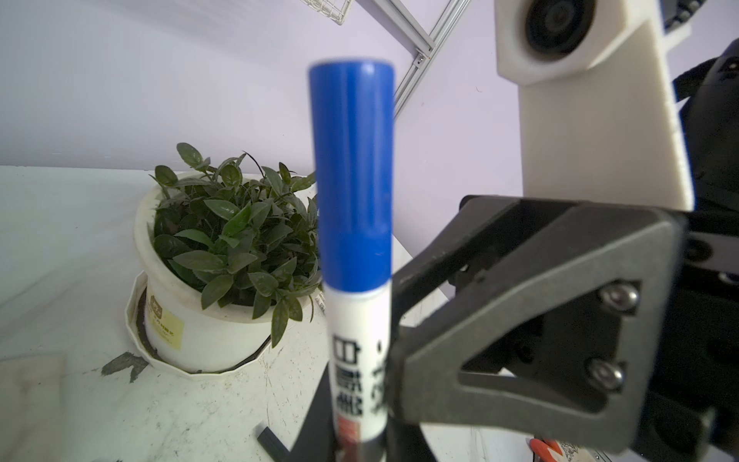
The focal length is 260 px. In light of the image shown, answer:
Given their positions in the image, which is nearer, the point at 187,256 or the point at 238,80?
the point at 187,256

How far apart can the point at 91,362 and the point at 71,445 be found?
5.9 centimetres

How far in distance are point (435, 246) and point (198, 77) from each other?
1.483 feet

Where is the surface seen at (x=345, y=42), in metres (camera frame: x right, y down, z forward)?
(-0.034, -0.335, 0.506)

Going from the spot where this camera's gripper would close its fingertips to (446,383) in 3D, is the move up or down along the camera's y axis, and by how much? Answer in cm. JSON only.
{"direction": "up", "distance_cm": 1.9}

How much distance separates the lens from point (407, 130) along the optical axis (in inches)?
28.23

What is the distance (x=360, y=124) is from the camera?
0.039m

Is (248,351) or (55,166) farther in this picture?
(55,166)

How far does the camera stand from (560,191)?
0.343 ft

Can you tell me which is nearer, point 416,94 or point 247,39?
point 247,39

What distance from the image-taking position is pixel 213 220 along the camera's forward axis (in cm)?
20.4

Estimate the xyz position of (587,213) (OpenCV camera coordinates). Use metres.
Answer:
(0.067, -0.004, 0.077)

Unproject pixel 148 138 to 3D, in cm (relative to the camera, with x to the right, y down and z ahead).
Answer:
(-32.5, -12.6, 39.5)

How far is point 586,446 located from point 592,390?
13mm

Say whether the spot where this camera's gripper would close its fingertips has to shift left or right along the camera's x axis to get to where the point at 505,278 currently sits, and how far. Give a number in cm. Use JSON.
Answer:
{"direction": "right", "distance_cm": 3.6}

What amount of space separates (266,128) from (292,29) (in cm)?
16.9

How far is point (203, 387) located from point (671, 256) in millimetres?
345

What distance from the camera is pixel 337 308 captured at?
0.163 feet

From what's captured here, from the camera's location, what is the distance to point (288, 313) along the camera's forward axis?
0.602ft

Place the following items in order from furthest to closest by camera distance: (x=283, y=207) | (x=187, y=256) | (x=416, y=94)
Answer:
(x=416, y=94), (x=283, y=207), (x=187, y=256)

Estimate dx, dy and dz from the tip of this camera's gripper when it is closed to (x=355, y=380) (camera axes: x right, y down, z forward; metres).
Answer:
(-0.001, -0.021, -0.040)

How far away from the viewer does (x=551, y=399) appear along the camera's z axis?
69mm

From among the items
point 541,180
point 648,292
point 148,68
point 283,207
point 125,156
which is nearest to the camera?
point 648,292

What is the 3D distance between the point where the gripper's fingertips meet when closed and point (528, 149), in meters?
0.108

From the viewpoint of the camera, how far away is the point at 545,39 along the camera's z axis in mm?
85

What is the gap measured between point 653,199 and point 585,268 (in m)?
0.051

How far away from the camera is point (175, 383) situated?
25.4cm
